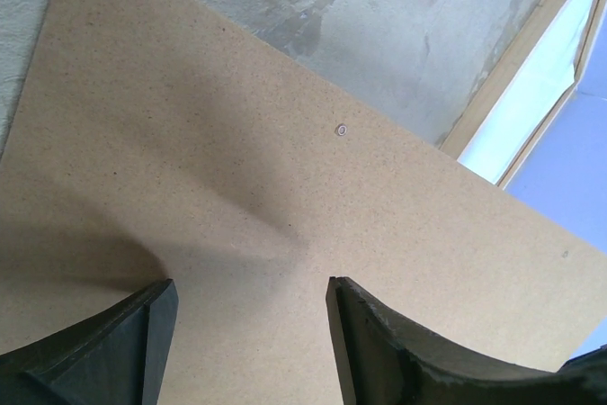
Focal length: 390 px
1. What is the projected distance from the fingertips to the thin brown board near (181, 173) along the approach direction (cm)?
2.2
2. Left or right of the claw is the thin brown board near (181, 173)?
left
